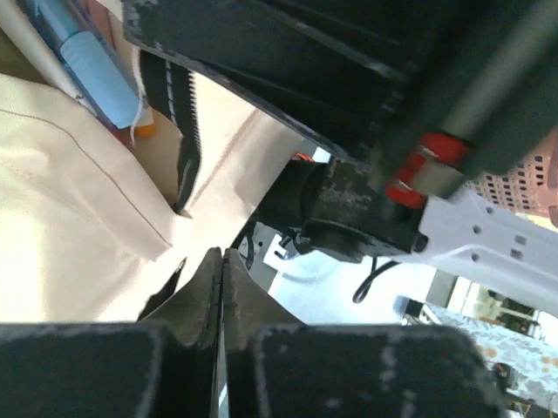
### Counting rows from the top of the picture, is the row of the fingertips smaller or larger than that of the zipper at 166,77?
larger

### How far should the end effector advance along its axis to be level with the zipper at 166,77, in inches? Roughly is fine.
approximately 1 inch

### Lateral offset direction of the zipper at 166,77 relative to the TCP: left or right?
left

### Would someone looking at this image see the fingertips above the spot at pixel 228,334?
yes

